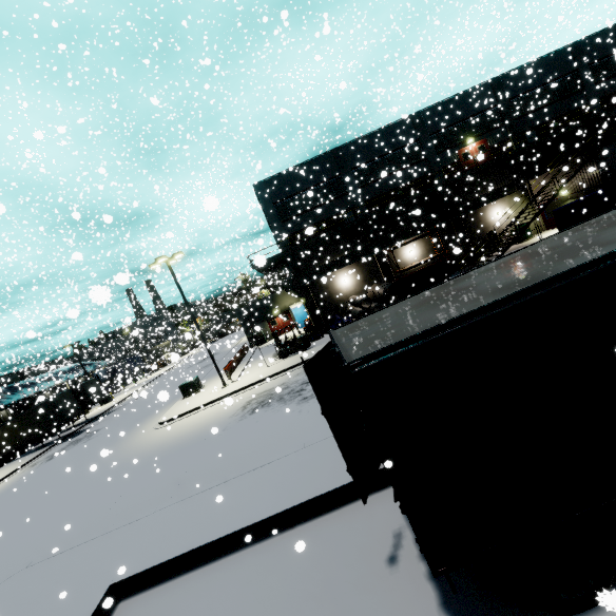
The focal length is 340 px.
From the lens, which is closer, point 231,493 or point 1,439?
point 231,493

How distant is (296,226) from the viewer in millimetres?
32475

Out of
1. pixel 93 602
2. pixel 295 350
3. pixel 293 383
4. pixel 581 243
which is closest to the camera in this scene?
pixel 581 243

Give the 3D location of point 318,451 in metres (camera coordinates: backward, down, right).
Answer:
(-9.56, 4.14, 0.28)

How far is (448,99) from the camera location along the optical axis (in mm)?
32454

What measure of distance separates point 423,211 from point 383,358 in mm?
32362

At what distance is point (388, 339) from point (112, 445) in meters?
24.6

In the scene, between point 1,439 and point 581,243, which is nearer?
point 581,243

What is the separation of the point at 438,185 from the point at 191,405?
87.6 feet

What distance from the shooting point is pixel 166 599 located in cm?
704

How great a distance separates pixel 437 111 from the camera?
32462 millimetres

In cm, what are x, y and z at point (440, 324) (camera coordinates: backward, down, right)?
(-382, 19, 148)

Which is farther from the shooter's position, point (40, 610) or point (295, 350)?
point (295, 350)

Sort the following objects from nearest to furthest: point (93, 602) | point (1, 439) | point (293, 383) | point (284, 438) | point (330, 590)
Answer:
point (330, 590)
point (93, 602)
point (284, 438)
point (293, 383)
point (1, 439)

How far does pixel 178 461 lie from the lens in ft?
46.5

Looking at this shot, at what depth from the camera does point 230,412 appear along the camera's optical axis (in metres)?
18.1

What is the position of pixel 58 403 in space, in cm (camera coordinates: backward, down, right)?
(-3216, 935, -2439)

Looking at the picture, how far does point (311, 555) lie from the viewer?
6.63 meters

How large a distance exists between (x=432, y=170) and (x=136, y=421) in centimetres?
3449

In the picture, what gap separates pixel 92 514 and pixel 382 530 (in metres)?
12.0

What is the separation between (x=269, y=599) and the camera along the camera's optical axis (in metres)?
6.02

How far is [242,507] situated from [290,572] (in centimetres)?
236

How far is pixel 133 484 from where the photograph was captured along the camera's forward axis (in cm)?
1373
